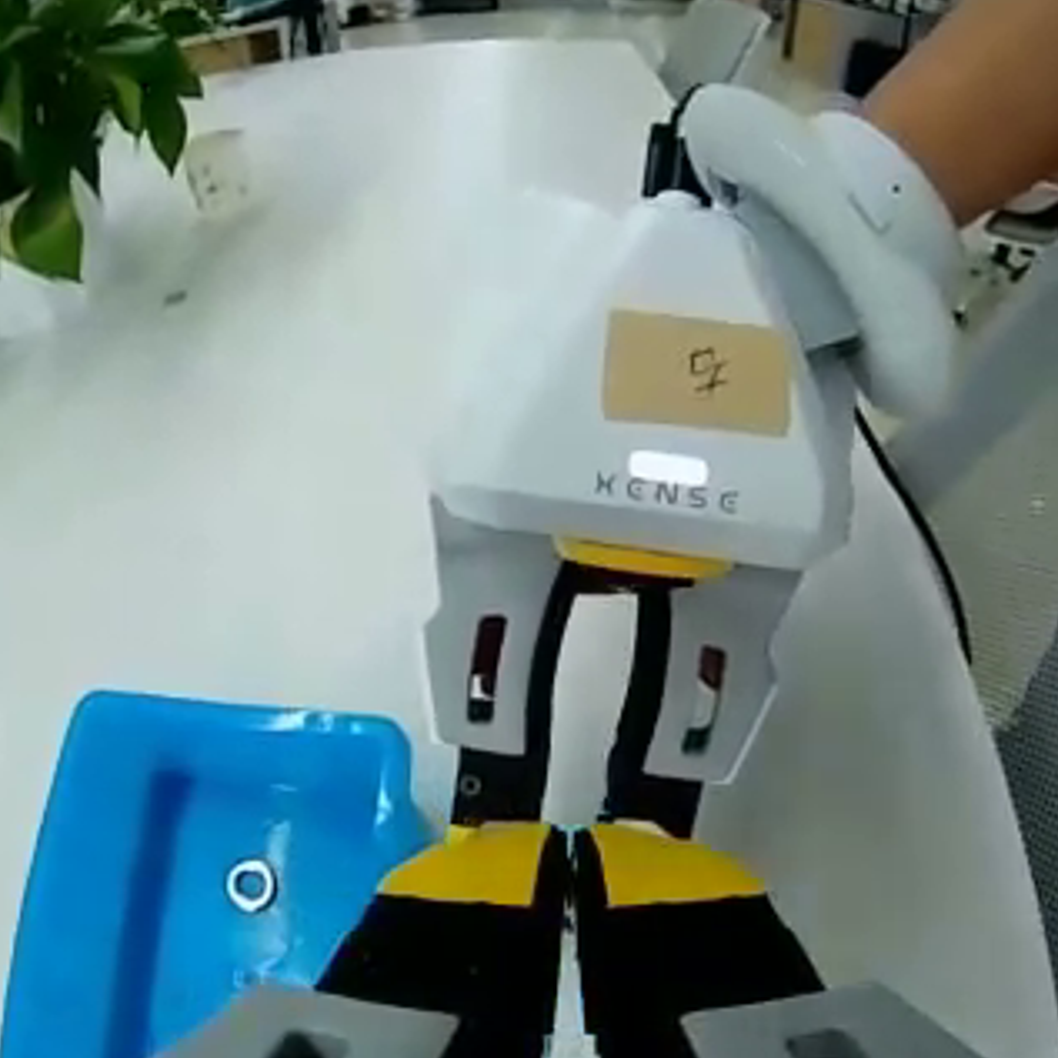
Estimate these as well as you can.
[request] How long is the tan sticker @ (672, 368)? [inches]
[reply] 1.0 in
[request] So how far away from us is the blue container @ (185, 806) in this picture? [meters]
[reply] 0.219 m
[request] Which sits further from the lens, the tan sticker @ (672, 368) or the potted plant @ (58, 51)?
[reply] The potted plant
